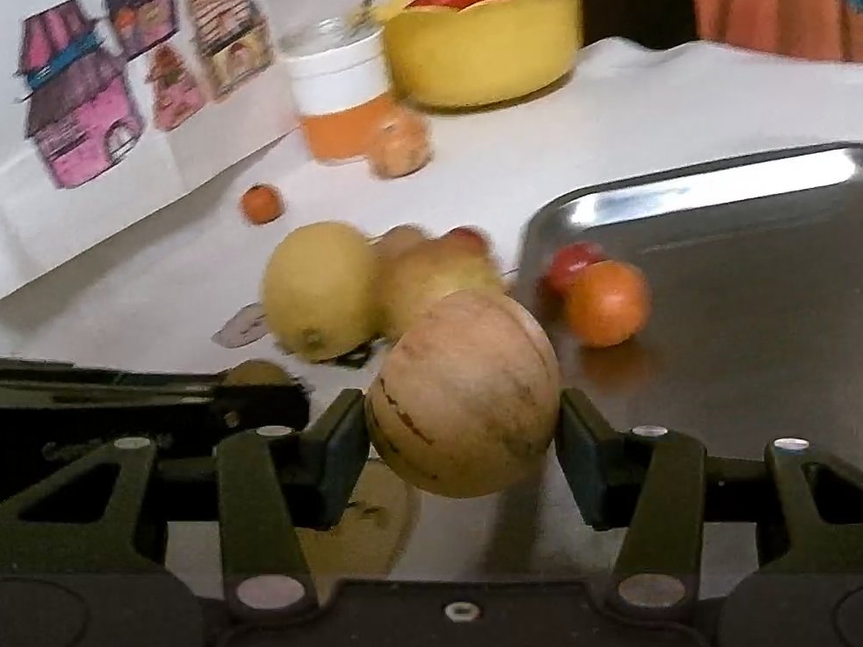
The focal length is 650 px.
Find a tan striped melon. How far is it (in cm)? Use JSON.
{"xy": [462, 391], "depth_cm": 12.1}
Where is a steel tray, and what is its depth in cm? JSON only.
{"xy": [846, 309], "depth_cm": 22.1}
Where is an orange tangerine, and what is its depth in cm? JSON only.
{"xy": [605, 302], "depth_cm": 23.3}
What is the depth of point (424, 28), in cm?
48.0
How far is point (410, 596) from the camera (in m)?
0.06
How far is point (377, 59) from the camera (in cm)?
48.0
